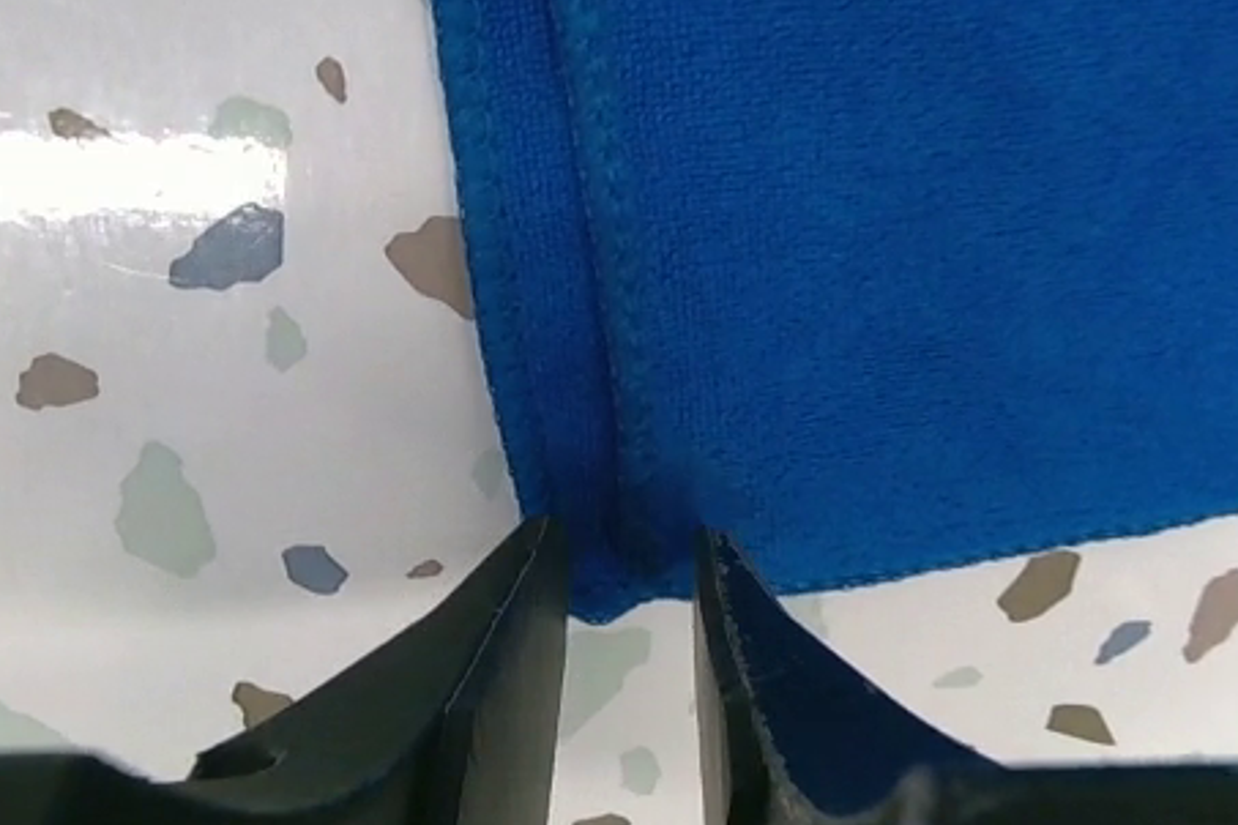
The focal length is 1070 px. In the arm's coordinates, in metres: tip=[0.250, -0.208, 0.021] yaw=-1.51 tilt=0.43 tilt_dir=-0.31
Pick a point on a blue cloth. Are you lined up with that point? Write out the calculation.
Blue cloth: pixel (998, 113)
Spot straight below the gripper: (619, 518)
Gap right in the picture ≈ 0.051 m
Gap up in the picture ≈ 0.057 m
Picture right, in the arm's axes = (cos(yaw), sin(yaw)) = (cos(-1.51), sin(-1.51)) = (0.061, -0.998)
Picture up, in the arm's axes = (-sin(yaw), cos(yaw)) = (0.998, 0.061)
Move = gap right × picture right + gap up × picture up = 0.051 × (0.061, -0.998) + 0.057 × (0.998, 0.061) = (0.060, -0.047) m
Goal = tip + move = (0.250, -0.208) + (0.060, -0.047) = (0.310, -0.255) m
Length of the move = √(0.060² + (-0.047)²) = 0.076 m
Lined up (within 0.02 m)? 0.076 ≥ 0.02, so no
